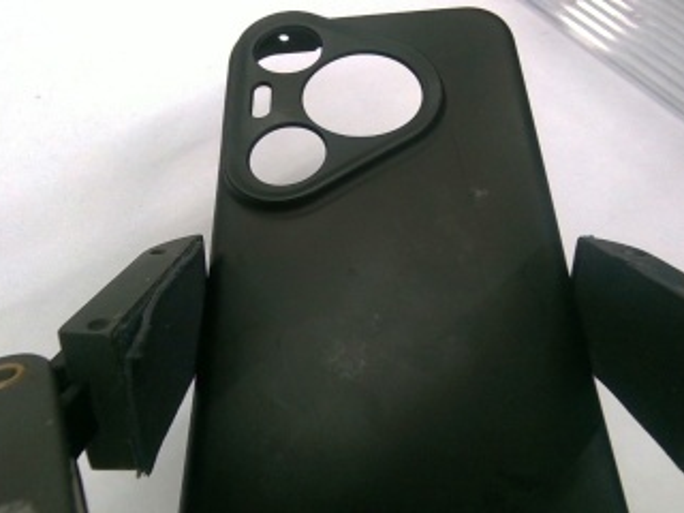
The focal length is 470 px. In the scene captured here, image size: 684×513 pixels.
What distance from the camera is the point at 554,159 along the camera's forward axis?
0.678ft

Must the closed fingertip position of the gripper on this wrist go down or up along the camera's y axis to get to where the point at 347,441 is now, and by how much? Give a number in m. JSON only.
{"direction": "down", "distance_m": 0.031}

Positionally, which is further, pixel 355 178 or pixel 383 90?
pixel 383 90

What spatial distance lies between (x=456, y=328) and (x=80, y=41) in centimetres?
20.6

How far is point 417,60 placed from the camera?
0.358 feet

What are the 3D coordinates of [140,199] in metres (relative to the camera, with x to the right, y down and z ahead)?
(-0.075, -0.021, 0.171)

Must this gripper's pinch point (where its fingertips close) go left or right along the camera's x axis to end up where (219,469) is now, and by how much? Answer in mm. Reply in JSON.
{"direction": "left", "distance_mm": 31}

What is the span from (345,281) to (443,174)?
0.104 feet

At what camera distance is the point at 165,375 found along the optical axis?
0.08 meters

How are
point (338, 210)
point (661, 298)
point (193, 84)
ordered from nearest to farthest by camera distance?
point (661, 298)
point (338, 210)
point (193, 84)

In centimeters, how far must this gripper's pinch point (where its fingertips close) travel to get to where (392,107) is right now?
11.9

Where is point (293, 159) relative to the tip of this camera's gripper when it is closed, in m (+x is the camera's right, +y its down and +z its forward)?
(-0.029, -0.042, 0.078)

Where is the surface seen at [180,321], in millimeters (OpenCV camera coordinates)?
(-29, 12, 83)

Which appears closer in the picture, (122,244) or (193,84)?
(122,244)

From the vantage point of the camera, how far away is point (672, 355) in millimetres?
71

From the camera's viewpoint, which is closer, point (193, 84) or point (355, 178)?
point (355, 178)

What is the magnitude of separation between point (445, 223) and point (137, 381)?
0.06m

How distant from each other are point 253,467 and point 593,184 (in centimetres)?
18.8

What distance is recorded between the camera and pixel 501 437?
0.08m

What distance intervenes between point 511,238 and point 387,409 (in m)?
0.04

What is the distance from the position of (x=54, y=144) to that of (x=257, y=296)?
0.13 metres

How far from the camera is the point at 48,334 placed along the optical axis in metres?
0.15

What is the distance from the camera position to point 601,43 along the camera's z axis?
0.24 meters

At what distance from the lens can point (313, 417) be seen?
84 millimetres

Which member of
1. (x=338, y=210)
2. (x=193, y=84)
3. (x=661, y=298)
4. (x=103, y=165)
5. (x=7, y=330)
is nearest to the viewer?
(x=661, y=298)

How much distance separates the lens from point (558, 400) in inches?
3.24

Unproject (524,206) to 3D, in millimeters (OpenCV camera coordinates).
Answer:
(38, -10, 96)
